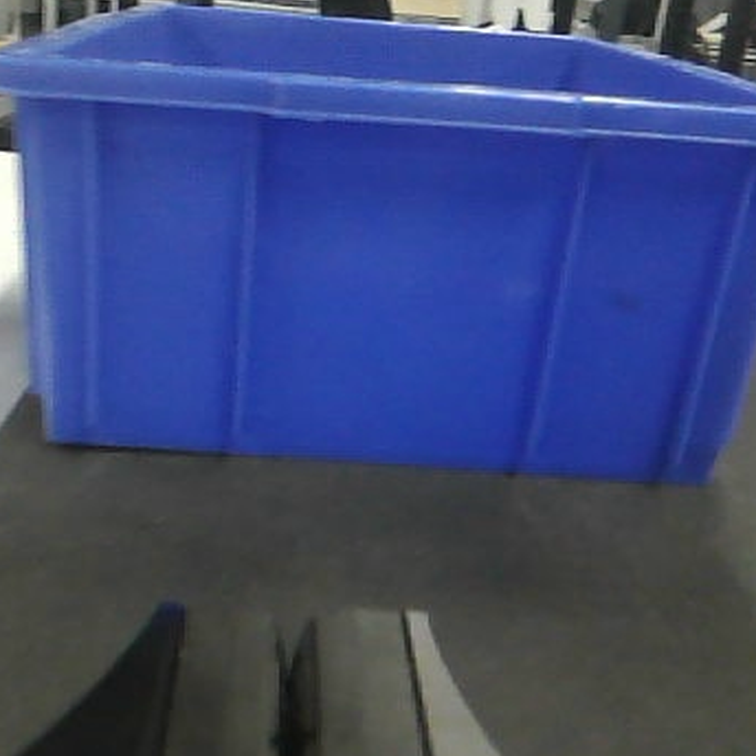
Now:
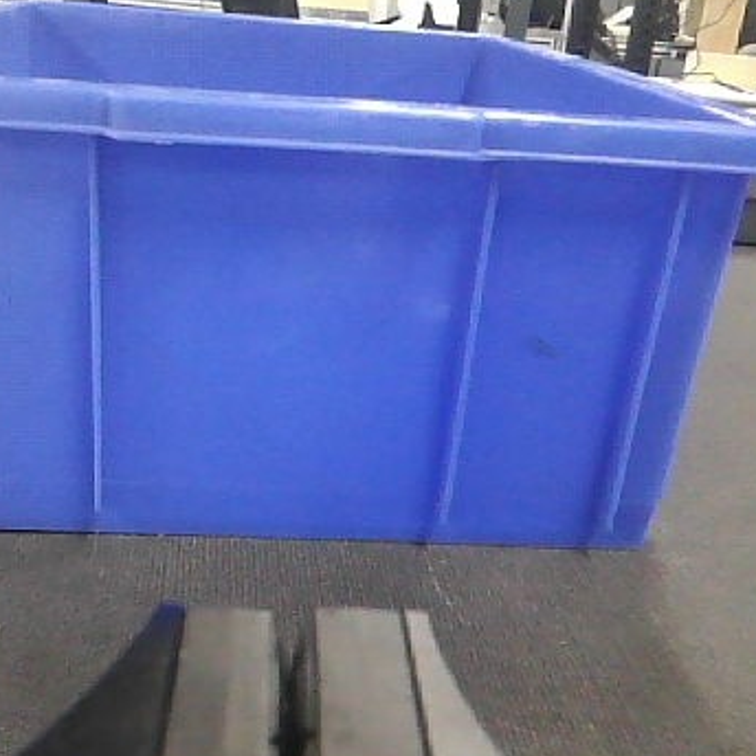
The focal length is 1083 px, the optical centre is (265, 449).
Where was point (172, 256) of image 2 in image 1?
[312, 217]
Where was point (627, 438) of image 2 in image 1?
[697, 384]
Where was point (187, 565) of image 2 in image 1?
[312, 482]
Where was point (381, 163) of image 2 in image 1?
[490, 141]
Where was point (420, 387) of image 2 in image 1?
[516, 335]
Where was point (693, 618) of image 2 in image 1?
[750, 540]
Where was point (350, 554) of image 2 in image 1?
[450, 480]
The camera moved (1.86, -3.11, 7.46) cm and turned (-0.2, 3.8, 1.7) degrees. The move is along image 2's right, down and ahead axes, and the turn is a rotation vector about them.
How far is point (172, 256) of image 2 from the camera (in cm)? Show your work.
Same point in image 1: (312, 217)
Lens distortion: small
Without the rotation = (312, 217) rotated by (0.2, -3.8, -1.7) degrees = (233, 213)
Disparity in x = 233 − 172 = 61 px
Pixels from centre = 233 − 265 = -32 px
Depth = (focal length × move right − pixels from centre × move ahead) ÷ disparity = (1083 × 1.86 − (-32) × 7.46) ÷ 61 = (2014.38 − (-238.72)) ÷ 61 = 2253.1 ÷ 61 = 36.9 cm
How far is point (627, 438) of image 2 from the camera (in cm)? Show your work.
Same point in image 1: (697, 384)
Lens distortion: small
Without the rotation = (697, 384) rotated by (0.2, -3.8, -1.7) degrees = (614, 370)
Disparity in y = 370 − 438 = -68 px
Pixels from centre = 370 − 449 = -79 px
Depth = (focal length × move down − pixels from centre × move ahead) ÷ disparity = (1083 × (-3.11) − (-79) × 7.46) ÷ (-68) = (-3368.13 − (-589.34)) ÷ (-68) = -2778.79 ÷ (-68) = 40.9 cm
